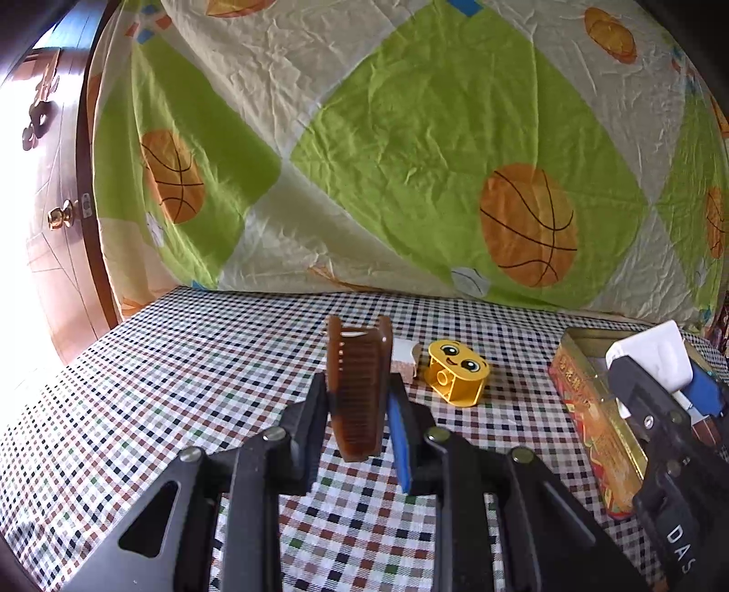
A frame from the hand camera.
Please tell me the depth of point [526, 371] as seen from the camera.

about 253 mm

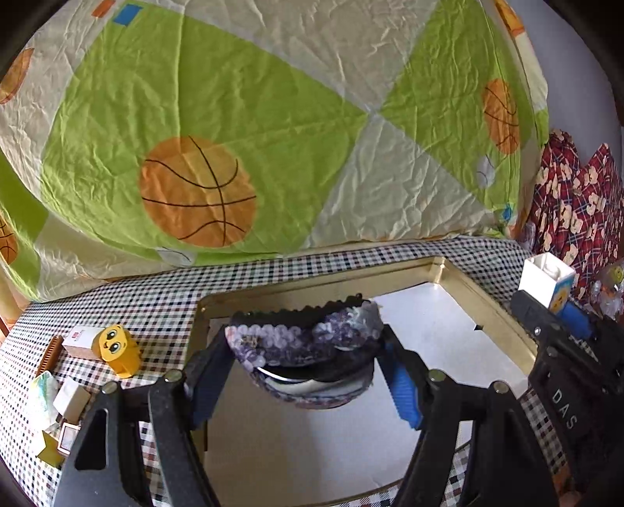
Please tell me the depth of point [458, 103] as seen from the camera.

about 260 mm

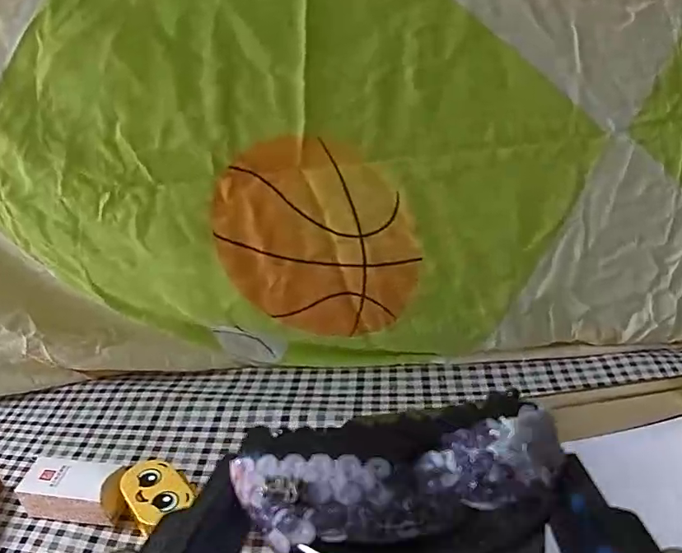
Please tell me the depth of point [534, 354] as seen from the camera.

about 429 mm

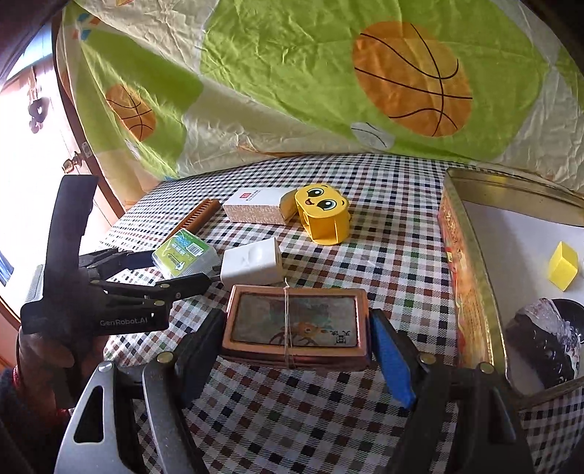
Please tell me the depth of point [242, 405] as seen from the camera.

about 108 mm

